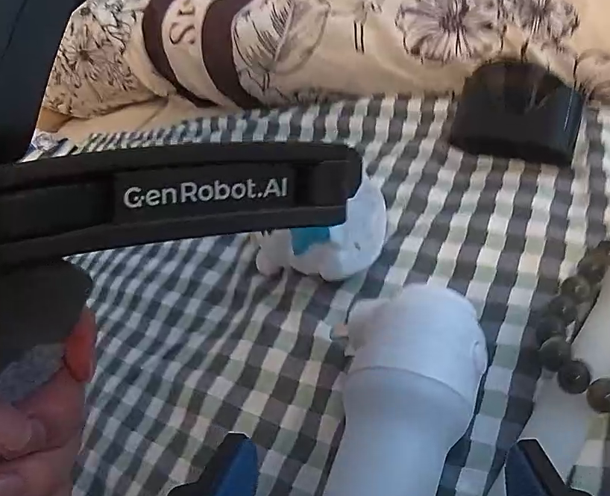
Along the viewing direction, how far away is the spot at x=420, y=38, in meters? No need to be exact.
Approximately 0.27 m.

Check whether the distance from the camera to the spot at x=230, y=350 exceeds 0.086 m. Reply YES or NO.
YES.

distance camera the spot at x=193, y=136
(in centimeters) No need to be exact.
The depth is 39 cm.

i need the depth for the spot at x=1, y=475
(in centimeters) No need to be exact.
11 cm from the camera.

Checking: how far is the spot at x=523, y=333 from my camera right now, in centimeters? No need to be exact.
The camera is 16 cm from the spot at x=523, y=333.

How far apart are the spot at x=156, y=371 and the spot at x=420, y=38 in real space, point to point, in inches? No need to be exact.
My estimate is 10 in.

